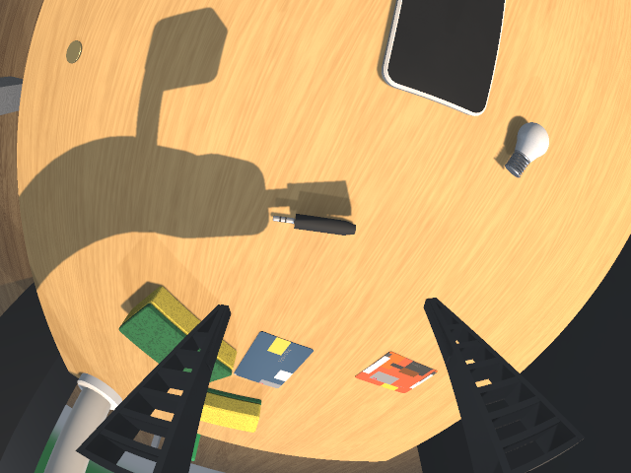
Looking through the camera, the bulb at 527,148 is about 0.13 m away.
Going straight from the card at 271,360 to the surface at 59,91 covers 0.31 m.
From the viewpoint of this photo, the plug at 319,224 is 0.17 m away.
